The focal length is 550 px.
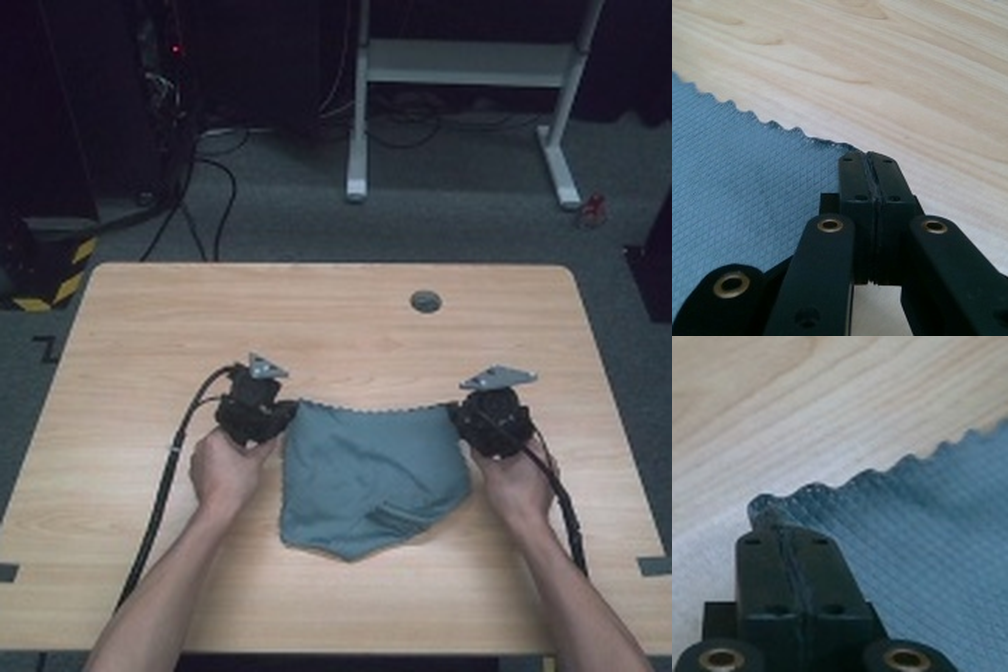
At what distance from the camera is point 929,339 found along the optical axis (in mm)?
201

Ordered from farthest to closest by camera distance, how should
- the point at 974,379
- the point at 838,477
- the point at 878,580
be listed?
the point at 974,379 > the point at 838,477 > the point at 878,580

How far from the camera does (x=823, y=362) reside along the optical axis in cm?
18.5

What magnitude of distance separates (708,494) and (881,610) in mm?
57

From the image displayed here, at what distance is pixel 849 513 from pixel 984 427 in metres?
0.06

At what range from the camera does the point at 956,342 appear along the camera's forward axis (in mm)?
203

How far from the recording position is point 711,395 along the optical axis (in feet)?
0.55

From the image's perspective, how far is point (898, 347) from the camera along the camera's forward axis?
0.642 feet

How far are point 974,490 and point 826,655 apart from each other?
91 mm

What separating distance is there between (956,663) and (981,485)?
0.06m

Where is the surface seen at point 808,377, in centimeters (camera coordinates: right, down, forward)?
(-1.1, -4.1, 18.0)

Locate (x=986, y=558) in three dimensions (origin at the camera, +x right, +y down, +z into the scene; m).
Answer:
(0.037, 0.014, 0.152)

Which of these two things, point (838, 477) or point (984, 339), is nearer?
point (838, 477)

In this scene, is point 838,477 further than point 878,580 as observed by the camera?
Yes

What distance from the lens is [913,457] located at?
0.541 ft

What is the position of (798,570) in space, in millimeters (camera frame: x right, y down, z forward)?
(-7, 12, 94)

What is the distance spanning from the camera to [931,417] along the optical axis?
18.3cm

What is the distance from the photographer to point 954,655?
0.420 feet

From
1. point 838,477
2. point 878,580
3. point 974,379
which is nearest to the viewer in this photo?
point 878,580

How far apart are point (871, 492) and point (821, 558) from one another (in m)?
0.06

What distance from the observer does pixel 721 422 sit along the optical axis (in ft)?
0.54

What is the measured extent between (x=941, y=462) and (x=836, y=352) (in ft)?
0.18
